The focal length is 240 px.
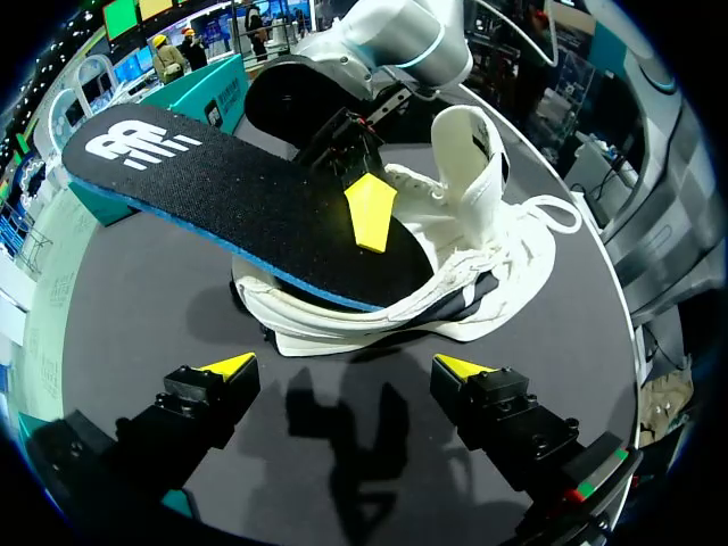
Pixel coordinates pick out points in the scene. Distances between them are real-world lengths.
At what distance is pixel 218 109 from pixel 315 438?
478 millimetres

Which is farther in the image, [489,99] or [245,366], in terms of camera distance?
[489,99]

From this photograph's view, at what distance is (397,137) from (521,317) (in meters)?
0.32

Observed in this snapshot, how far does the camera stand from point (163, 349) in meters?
0.18

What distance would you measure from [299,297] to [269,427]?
0.13 meters

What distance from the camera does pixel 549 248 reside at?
6.73 inches

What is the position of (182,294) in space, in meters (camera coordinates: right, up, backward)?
(-0.192, -0.024, -0.214)

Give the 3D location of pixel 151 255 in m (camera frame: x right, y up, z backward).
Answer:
(-0.278, 0.023, -0.239)

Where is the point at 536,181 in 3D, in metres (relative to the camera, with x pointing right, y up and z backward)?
(0.311, 0.157, -0.308)

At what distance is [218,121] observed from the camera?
0.30 m

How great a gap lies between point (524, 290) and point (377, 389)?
149mm

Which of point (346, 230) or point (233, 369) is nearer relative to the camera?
point (233, 369)

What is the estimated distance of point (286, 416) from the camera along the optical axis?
16.5cm

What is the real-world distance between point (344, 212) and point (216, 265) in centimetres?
18.0

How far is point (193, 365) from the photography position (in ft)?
0.59

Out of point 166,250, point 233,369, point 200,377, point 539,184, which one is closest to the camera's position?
point 200,377

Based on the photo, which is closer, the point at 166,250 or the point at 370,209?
the point at 370,209

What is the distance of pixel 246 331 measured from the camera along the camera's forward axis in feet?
0.65

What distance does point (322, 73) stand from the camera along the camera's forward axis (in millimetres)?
128

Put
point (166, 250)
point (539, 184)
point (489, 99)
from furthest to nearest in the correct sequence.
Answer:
point (489, 99) → point (539, 184) → point (166, 250)

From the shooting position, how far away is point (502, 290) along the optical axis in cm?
16.4

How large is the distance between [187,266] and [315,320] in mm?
210

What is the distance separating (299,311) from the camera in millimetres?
118
